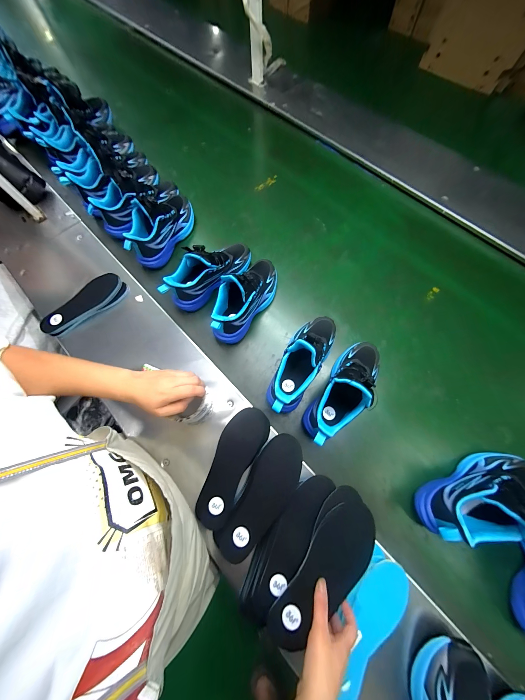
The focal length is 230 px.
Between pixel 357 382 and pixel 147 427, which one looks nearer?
pixel 357 382

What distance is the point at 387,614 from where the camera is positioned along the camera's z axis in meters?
0.380

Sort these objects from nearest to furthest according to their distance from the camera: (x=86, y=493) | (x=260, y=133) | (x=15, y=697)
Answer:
(x=15, y=697) → (x=86, y=493) → (x=260, y=133)

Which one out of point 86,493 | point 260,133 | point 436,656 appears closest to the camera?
point 86,493

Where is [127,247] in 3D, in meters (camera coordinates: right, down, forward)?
(-0.327, -0.249, 0.559)

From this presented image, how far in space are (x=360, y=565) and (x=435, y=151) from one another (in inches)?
45.58

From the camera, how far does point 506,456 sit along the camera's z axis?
0.456m

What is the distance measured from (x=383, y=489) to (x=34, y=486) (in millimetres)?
565

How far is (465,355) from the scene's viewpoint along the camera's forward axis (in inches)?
21.84

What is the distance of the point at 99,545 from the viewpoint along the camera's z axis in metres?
0.188

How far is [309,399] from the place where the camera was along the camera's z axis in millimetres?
530

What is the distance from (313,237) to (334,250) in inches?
2.83

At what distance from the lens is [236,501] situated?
1.381 ft

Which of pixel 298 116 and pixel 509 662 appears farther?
pixel 298 116

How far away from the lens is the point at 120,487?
0.219 meters

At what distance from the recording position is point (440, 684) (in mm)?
340

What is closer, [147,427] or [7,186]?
[147,427]

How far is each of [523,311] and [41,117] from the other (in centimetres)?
148.6

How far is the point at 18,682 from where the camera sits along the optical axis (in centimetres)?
12.3

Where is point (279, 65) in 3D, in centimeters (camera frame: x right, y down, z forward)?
(7.0, -116.3, 94.0)

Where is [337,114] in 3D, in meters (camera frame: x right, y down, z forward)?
(0.272, -0.854, 0.834)

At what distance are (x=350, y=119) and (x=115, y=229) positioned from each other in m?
0.895

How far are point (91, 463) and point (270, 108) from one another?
3.985 feet
